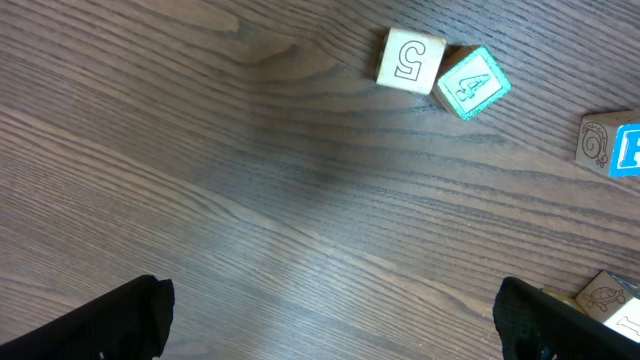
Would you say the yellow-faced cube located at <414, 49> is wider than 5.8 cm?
Nope.
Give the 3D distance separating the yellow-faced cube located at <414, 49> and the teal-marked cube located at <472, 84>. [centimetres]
3.7 cm.
